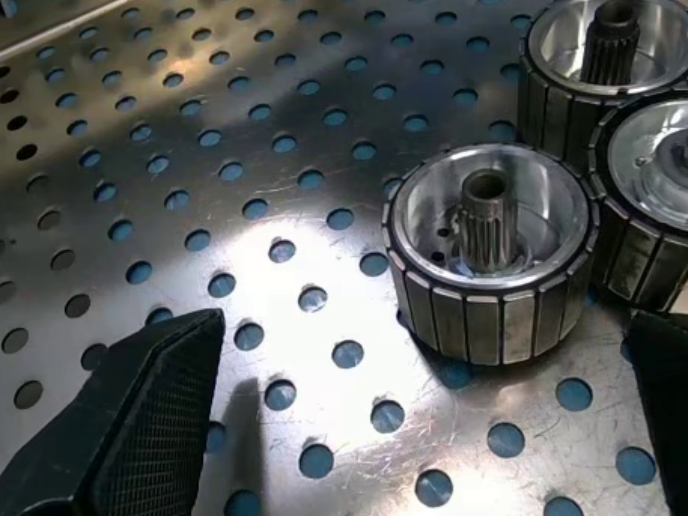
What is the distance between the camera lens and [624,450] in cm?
10.0

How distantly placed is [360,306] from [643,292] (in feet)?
0.18

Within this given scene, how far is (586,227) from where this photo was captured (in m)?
0.10

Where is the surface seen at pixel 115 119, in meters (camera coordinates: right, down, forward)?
(-0.065, -0.040, 0.171)

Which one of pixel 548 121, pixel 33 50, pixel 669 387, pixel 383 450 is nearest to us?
pixel 669 387

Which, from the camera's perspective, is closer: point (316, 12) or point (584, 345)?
point (584, 345)

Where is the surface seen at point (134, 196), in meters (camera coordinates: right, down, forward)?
(-0.053, -0.016, 0.153)

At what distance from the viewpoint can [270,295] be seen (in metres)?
0.13

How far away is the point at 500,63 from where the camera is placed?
159mm

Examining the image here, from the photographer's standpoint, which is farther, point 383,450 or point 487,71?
point 487,71

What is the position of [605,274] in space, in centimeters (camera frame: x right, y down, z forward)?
(5.1, 0.3, 11.3)

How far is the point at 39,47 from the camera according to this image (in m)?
0.20

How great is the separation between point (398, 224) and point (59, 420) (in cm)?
6.1

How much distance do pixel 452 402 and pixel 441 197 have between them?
0.04 metres

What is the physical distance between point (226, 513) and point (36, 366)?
5.7 cm

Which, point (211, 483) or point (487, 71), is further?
point (487, 71)

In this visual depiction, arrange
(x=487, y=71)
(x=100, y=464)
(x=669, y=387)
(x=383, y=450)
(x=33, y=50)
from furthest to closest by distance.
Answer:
(x=33, y=50) → (x=487, y=71) → (x=383, y=450) → (x=669, y=387) → (x=100, y=464)

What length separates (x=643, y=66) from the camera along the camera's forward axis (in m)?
0.13

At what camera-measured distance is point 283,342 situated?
0.12m

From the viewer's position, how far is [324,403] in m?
0.11

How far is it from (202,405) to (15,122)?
13.8 cm

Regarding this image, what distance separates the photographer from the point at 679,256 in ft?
0.32

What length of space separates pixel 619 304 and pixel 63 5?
0.19m
